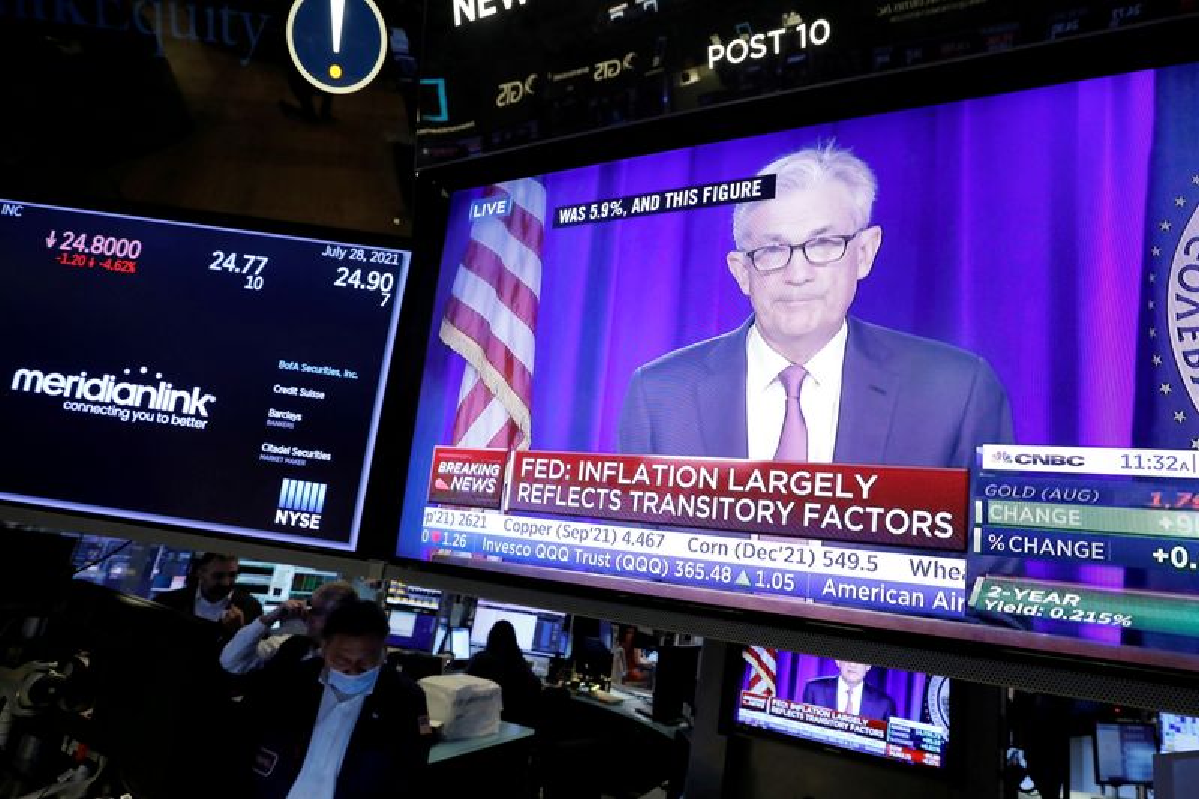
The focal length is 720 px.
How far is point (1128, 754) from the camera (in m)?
3.154
